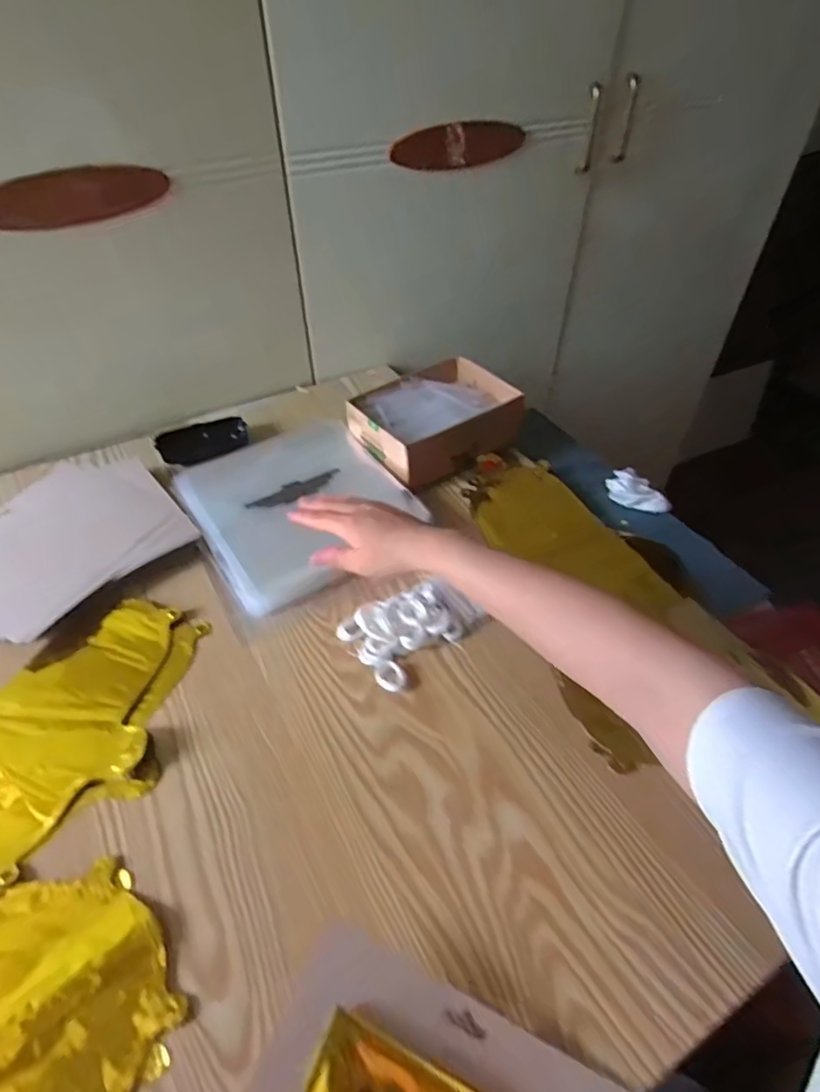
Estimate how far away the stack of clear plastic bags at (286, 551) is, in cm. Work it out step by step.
Opposite edges: (227, 587), (405, 487)
True size ≈ 23.1 cm
Size in the image = √((405 - 227)² + (587 - 487)²) = 204 px
Focal length ≈ 580 px
Depth = focal length · true size / size in the image = 580 · 23.1 / 204 = 65.7 cm
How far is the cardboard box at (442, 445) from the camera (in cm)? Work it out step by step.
Opposite edges: (373, 457), (518, 389)
True size ≈ 19.8 cm
Size in the image = √((518 - 373)² + (457 - 389)²) = 160 px
Depth = focal length · true size / size in the image = 580 · 19.8 / 160 = 71.8 cm
